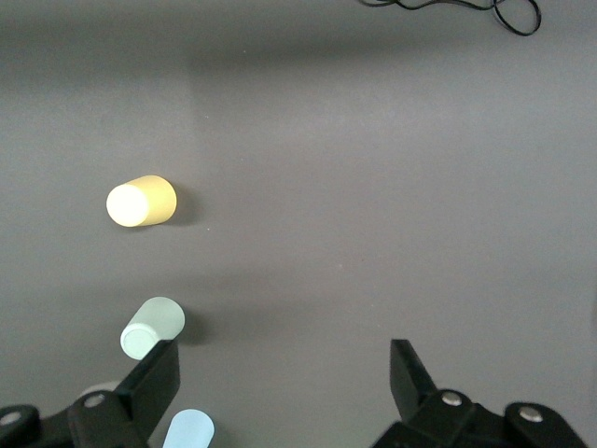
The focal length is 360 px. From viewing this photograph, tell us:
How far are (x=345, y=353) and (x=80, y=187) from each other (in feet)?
1.642

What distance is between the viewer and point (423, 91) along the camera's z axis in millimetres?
538

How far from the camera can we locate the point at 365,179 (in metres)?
0.558

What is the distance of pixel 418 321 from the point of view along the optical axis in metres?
0.598

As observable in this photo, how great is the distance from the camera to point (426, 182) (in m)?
0.561

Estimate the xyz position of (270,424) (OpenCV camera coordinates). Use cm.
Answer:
(-5.4, 34.7, 62.5)

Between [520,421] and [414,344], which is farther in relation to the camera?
[414,344]

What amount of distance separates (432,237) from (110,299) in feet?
1.738

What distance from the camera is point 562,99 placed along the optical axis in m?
0.543

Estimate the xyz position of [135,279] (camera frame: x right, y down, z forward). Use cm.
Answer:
(-26.6, 8.7, 58.0)

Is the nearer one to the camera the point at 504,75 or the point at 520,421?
the point at 520,421

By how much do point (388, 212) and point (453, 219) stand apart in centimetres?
10.6

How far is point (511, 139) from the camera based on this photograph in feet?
1.810

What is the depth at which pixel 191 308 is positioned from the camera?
0.589m

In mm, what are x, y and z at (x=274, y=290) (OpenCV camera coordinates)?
(-42, 106, 586)

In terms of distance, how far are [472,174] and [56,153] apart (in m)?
0.641

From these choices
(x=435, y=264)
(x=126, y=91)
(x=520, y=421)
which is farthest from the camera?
(x=435, y=264)

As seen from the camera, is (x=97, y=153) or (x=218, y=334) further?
(x=218, y=334)

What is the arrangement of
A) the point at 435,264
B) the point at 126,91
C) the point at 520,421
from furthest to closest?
the point at 435,264 → the point at 126,91 → the point at 520,421

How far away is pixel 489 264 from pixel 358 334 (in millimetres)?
242

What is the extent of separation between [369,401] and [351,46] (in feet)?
1.894

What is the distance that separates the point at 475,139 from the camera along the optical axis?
551mm

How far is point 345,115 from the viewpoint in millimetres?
542
